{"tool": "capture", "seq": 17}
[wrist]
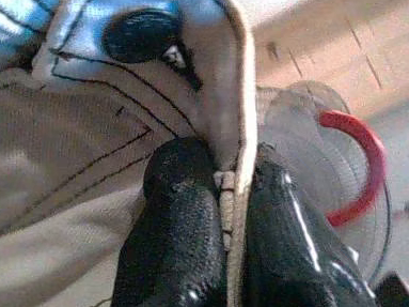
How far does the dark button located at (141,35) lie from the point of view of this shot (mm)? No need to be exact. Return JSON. {"value_mm": 85}
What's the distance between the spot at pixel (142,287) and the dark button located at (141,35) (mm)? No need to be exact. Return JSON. {"value_mm": 48}
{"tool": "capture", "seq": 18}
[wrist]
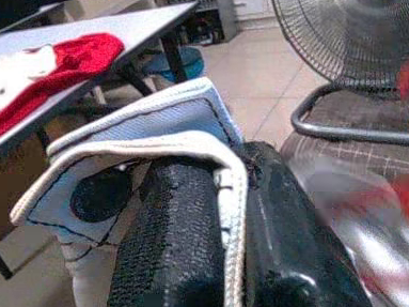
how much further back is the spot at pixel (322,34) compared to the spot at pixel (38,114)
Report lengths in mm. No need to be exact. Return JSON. {"value_mm": 251}
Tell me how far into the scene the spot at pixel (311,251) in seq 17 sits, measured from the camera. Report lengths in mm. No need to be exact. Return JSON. {"value_mm": 64}
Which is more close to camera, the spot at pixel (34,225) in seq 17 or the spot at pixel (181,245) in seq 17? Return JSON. {"value": "spot at pixel (181,245) in seq 17"}
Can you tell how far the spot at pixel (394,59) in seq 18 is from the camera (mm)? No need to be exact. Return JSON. {"value_mm": 778}
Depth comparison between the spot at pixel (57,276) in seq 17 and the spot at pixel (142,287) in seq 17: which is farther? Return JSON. {"value": "spot at pixel (57,276) in seq 17"}
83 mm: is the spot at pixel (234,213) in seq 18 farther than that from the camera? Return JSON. {"value": false}
